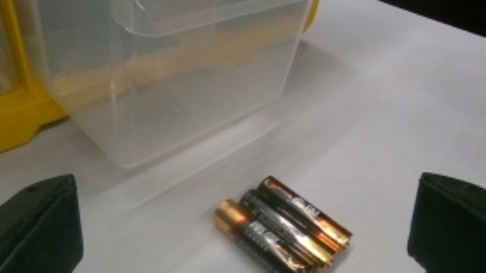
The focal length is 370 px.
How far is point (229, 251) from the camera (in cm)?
16.8
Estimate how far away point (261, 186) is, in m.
0.18
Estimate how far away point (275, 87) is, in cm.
20.7
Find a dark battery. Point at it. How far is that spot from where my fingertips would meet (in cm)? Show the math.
Where the fingertips would meet: at (239, 192), depth ≈ 11.4 cm
Dark battery: at (270, 249), depth ≈ 16.0 cm
Forward = object depth − fingertip depth = 16.0 − 11.4 = 4.6 cm
Right of the fingertips ≈ 1.7 cm
Down from the fingertips ≈ 2.8 cm
Distance = √(forward² + right² + down²) = √(4.6² + 1.7² + 2.8²) = 5.6 cm
